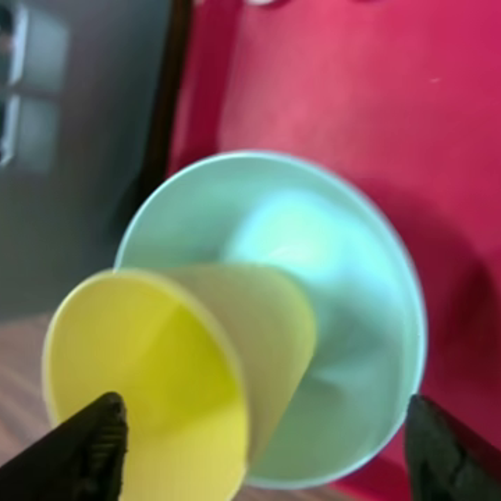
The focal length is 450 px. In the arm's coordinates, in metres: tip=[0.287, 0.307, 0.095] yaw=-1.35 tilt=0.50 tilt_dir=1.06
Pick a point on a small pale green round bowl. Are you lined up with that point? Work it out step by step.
Small pale green round bowl: pixel (255, 208)
Spot straight below the gripper: (356, 311)
Gap right in the image ≈ -0.042 m
Gap up in the image ≈ 0.042 m
Image right, in the arm's axes = (cos(yaw), sin(yaw)) = (cos(-1.35), sin(-1.35)) = (0.219, -0.976)
Image up, in the arm's axes = (-sin(yaw), cos(yaw)) = (0.976, 0.219)
Move = gap right · image right + gap up · image up = -0.042 · (0.219, -0.976) + 0.042 · (0.976, 0.219) = (0.032, 0.050) m
Goal = tip + move = (0.287, 0.307) + (0.032, 0.050) = (0.319, 0.357) m
Length of the move = √(0.032² + 0.050²) = 0.059 m
Lined up (within 0.02 m)? 0.059 ≥ 0.02, so no
